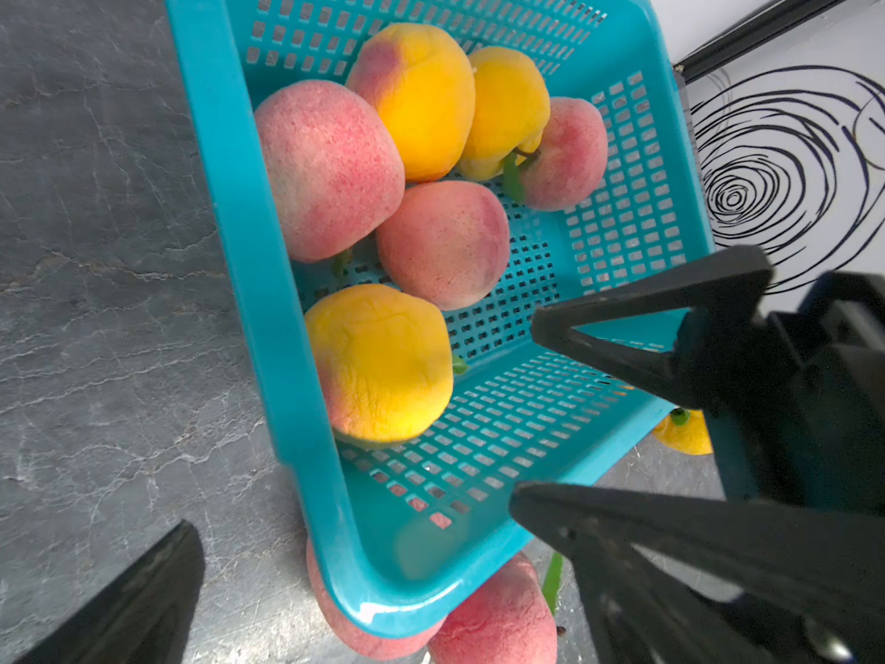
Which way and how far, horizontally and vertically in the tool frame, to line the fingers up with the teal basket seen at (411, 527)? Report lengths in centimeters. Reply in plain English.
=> To line the gripper up with the teal basket seen at (411, 527) in its own frame, it should move 0.9 cm to the right and 4.6 cm down.
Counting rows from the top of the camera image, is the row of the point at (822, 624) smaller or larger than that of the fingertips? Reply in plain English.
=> The row number is larger for the point at (822, 624).
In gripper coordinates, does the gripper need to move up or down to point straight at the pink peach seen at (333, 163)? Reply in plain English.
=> In the gripper's frame, the vertical direction toward the pink peach seen at (333, 163) is up.
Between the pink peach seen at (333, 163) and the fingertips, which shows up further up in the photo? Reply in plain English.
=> In the photo, the pink peach seen at (333, 163) appears further up.
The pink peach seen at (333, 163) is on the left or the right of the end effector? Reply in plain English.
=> Relative to my fingers, the pink peach seen at (333, 163) is on my left.
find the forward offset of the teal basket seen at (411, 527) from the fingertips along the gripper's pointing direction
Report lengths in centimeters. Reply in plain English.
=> Counting only the direction the gripper points, the teal basket seen at (411, 527) is ahead of the jaw tips by 3.6 cm.
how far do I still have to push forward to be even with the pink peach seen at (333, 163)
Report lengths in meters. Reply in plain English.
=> The fingertips would draw level with the pink peach seen at (333, 163) after a forward move of 0.103 m.
